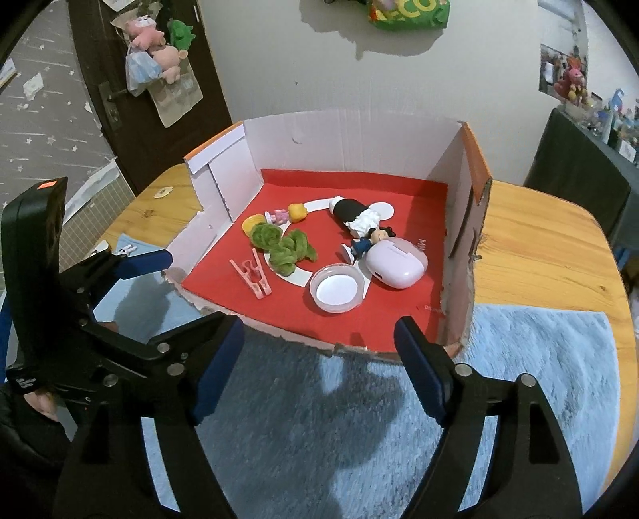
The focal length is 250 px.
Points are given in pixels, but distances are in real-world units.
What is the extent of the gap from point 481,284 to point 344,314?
136mm

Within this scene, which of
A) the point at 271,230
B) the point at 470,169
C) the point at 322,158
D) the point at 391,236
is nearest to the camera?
the point at 470,169

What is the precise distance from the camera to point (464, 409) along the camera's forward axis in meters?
0.051

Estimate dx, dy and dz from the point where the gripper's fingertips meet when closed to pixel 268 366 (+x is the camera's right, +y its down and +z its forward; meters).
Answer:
(-0.040, 0.053, 0.051)

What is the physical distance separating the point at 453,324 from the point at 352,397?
0.290ft

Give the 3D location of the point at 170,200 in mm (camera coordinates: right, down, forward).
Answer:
(-293, -109, 421)

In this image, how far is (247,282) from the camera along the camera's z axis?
0.232 m

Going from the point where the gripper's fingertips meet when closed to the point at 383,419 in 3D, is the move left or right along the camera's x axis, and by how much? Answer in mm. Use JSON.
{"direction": "right", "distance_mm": 45}

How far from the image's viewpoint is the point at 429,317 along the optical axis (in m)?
0.173

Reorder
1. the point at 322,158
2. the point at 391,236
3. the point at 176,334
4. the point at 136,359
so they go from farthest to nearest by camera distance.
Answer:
the point at 322,158 > the point at 391,236 > the point at 176,334 > the point at 136,359

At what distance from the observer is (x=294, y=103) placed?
3.865 feet

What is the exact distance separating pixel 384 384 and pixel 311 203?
0.744 ft

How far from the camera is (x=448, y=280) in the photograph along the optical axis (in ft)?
0.651

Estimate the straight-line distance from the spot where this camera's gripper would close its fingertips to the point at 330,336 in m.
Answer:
0.061

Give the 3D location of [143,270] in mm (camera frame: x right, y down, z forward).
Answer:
(-151, 13, 175)

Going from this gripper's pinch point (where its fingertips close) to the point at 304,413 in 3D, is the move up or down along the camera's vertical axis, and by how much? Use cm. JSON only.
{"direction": "down", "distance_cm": 7.8}

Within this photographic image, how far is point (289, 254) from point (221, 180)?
140 mm

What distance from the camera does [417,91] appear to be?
0.880 m

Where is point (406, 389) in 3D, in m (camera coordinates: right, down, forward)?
(0.064, 0.097, 0.151)

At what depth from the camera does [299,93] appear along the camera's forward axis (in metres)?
1.120

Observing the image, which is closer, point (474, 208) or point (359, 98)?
point (474, 208)

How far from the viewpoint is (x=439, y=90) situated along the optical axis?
828 mm

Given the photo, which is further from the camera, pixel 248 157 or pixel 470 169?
pixel 248 157

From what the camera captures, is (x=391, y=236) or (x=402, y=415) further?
(x=391, y=236)

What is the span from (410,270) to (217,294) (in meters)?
0.181

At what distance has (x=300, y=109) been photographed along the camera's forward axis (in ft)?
3.923
